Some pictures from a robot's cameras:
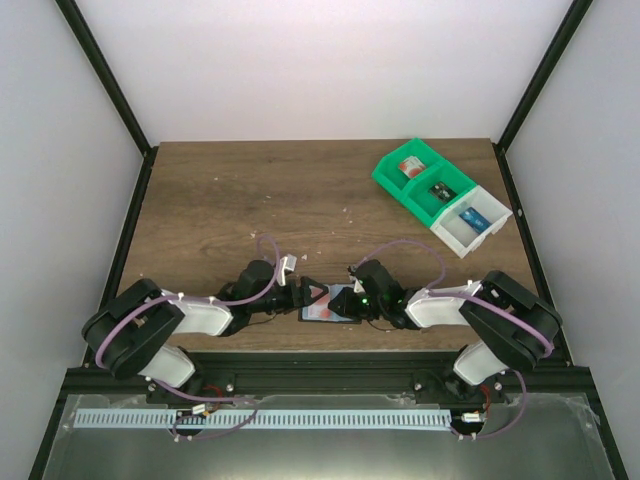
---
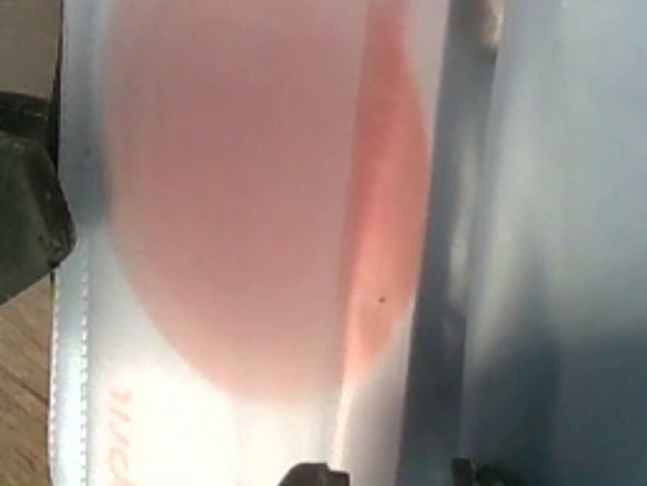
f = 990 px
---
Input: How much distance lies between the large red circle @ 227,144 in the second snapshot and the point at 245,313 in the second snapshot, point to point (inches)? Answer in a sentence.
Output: I'd say 0.7 inches.
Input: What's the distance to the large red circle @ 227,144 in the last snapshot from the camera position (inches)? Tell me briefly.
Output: Approximately 4.2 inches.
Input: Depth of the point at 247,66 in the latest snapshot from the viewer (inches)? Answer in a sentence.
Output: It's about 4.0 inches away.
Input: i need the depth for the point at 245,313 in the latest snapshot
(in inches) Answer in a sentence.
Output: The camera is 4.3 inches from the point at 245,313 in the latest snapshot.
